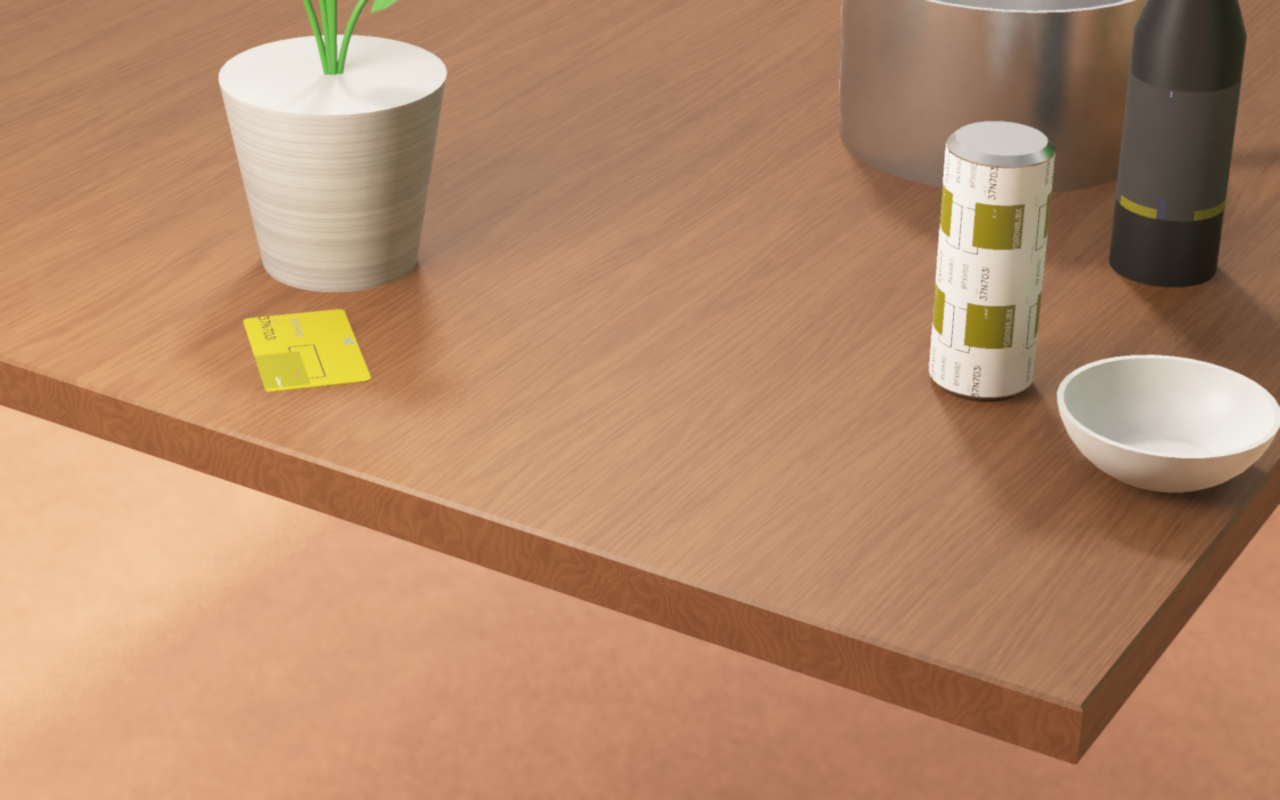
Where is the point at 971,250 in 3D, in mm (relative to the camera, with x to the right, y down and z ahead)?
(163, -73, 1288)

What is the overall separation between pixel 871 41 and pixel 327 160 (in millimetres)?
368

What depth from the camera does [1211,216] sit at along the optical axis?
143.9 cm

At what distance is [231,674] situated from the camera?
7.209 feet

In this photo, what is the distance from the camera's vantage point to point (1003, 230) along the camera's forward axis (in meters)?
1.279

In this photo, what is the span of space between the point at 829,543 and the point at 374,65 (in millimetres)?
409

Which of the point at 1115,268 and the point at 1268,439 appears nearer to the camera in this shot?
the point at 1268,439

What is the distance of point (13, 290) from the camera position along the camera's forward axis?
4.674ft

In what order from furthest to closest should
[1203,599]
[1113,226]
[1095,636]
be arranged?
[1113,226] → [1203,599] → [1095,636]

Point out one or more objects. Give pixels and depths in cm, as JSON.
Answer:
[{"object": "can", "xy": [991, 260], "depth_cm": 128.6}]

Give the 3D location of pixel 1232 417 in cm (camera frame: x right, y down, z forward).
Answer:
(28.9, 0.9, 127.9)

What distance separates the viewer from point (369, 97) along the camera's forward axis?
4.546 ft

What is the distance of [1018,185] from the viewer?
126.9cm

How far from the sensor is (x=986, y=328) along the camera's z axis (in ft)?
4.277

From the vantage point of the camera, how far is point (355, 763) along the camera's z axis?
2.088 m

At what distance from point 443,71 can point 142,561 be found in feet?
3.430

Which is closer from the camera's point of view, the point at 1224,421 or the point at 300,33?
the point at 1224,421

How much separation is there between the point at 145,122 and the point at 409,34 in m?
0.228
